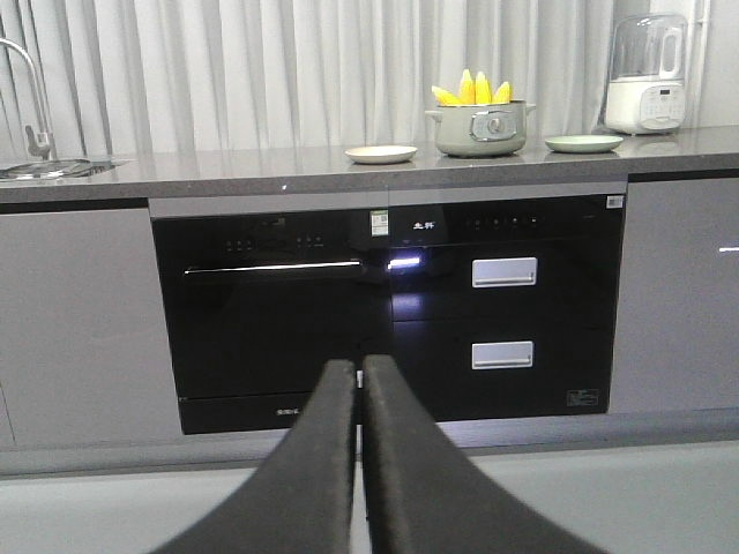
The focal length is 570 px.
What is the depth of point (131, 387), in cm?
151.2
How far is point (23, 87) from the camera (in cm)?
186.4
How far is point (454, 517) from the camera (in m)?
0.06
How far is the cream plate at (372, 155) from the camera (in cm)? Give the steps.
Real size: about 17.9 cm
Opposite edges: (346, 155), (415, 155)
Size in pixels = 415 - 346 = 69 px
Distance from the camera = focal length * real size / size in pixels = 570 * 17.9 / 69 = 147.9 cm
